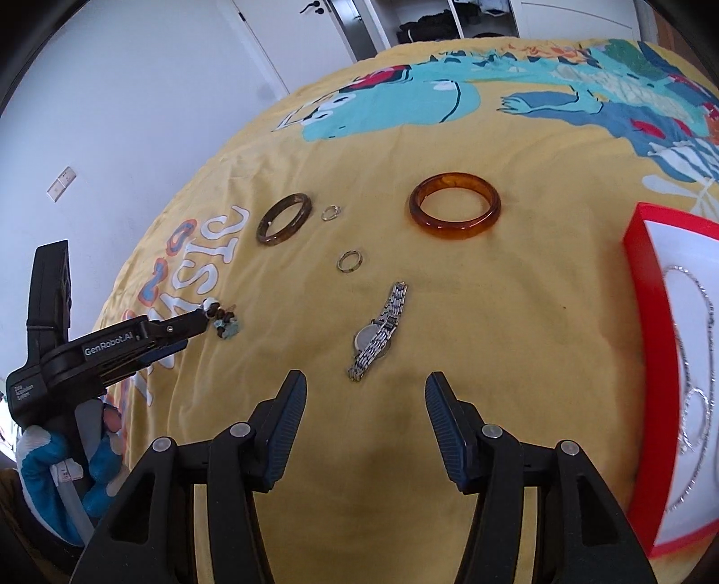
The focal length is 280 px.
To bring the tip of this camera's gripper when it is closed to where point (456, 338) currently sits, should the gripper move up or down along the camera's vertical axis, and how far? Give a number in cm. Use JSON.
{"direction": "up", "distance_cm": 1.9}

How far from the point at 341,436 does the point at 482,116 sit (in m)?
0.373

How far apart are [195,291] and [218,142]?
1.745 m

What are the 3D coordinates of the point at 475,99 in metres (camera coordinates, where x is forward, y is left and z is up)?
(0.298, -0.161, 0.304)

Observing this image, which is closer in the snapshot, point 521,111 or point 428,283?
point 428,283

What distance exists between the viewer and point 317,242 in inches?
9.75

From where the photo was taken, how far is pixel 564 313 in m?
0.133

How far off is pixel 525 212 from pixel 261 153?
1.560ft

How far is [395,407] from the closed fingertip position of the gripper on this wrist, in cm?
3.1

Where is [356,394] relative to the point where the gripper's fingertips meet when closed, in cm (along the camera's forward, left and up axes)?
(3.1, 0.7, -1.5)

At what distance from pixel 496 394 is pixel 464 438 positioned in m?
0.067

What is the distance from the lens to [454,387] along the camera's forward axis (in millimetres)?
141

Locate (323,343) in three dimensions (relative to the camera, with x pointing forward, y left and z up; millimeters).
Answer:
(189, 29, -25)

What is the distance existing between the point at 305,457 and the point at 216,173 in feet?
2.031

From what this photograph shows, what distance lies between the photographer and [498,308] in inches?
6.04

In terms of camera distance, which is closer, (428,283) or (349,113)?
(428,283)

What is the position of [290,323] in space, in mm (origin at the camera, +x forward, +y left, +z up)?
(209, 58, -12)

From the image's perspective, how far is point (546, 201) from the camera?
17.5 cm

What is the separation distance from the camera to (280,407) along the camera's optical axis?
0.295ft

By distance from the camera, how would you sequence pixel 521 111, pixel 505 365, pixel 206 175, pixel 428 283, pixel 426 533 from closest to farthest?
1. pixel 426 533
2. pixel 505 365
3. pixel 428 283
4. pixel 521 111
5. pixel 206 175

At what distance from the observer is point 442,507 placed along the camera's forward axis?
4.28 inches

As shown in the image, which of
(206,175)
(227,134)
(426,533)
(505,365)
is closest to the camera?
(426,533)

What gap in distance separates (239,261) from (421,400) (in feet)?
0.792

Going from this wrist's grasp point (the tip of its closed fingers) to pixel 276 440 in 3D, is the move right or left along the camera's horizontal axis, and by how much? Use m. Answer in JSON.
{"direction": "left", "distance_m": 0.029}

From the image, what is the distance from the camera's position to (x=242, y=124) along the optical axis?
154.6cm

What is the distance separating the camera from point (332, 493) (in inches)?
5.13

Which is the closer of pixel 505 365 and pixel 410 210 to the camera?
pixel 505 365
